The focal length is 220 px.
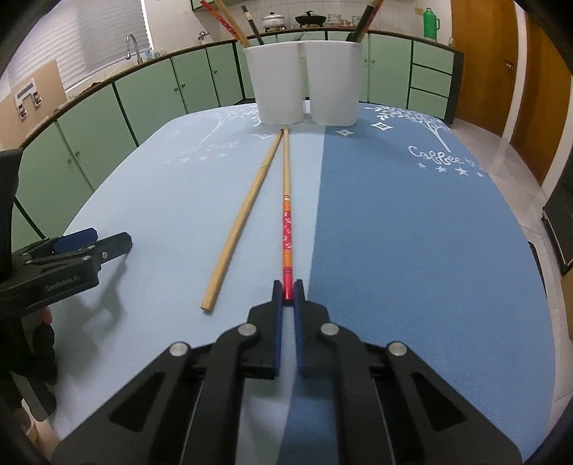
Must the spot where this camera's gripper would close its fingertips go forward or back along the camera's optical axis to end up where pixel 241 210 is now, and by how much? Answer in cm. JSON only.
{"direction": "forward", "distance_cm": 4.0}

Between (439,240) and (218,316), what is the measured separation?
0.163 meters

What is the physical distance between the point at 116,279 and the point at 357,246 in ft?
0.640

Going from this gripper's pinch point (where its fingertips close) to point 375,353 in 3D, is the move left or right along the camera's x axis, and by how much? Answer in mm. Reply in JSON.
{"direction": "right", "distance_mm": 31}

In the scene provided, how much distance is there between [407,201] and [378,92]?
1.948 m

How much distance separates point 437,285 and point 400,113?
0.318m

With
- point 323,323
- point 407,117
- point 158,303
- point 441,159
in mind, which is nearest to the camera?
point 323,323

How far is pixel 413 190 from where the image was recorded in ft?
0.569

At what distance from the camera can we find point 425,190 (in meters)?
0.173

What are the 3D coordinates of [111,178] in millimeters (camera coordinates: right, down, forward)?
(-296, -94, 272)

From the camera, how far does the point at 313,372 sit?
2.48 inches

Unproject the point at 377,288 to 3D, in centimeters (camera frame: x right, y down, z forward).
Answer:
(5.4, 3.3, 12.1)

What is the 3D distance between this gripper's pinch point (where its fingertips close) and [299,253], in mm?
29

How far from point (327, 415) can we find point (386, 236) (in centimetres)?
12.1

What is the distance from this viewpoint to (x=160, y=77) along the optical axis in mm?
1041

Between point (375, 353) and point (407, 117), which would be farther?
point (407, 117)

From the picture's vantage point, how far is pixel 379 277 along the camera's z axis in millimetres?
126

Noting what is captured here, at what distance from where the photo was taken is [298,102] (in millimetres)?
262

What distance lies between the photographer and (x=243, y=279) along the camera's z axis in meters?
0.136

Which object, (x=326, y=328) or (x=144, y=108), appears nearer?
(x=326, y=328)

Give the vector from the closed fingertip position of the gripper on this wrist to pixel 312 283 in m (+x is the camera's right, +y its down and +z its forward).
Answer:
(0.014, -0.007, 0.000)

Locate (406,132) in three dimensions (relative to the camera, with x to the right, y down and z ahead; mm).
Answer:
(167, -143, 251)

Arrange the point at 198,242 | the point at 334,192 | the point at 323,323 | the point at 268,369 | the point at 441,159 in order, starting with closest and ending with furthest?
the point at 268,369, the point at 323,323, the point at 198,242, the point at 334,192, the point at 441,159

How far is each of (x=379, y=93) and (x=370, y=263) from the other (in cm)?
201.7

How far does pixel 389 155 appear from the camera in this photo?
212 mm

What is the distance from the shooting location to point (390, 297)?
117 millimetres

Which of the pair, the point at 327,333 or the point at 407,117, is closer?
the point at 327,333
